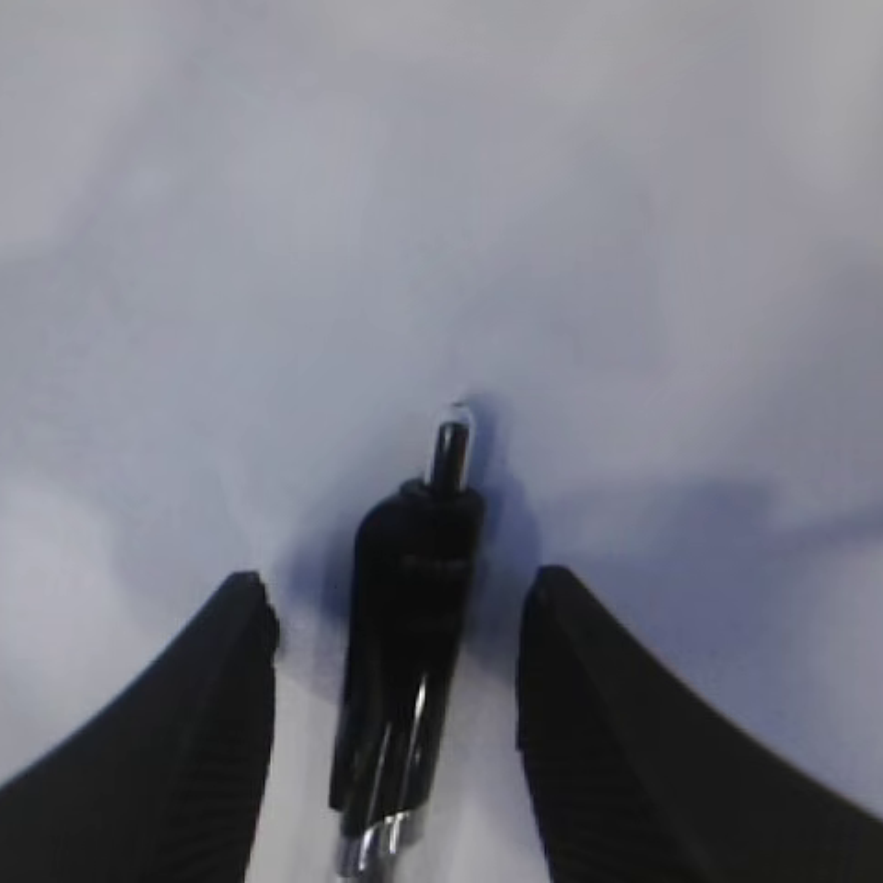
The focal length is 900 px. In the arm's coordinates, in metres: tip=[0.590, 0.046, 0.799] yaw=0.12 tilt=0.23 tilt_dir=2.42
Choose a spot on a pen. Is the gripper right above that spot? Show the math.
Pen: at (412, 688)
Where the gripper would land: (390, 595)
Error right in the image ≈ 0.004 m
Error up in the image ≈ -0.010 m
Image right, in the arm's axes = (cos(yaw), sin(yaw)) = (cos(0.12), sin(0.12)) = (0.993, 0.120)
Image up, in the arm's axes = (-sin(yaw), cos(yaw)) = (-0.120, 0.993)
Move = error right × image right + error up × image up = 0.004 × (0.993, 0.120) + (-0.010) × (-0.120, 0.993) = (0.005, -0.009) m
Target = tip + move = (0.590, 0.046) + (0.005, -0.009) = (0.595, 0.037) m
Distance to move = √(0.005² + (-0.009)²) = 0.010 m
Lined up (within 0.02 m)? 0.010 < 0.02, so yes
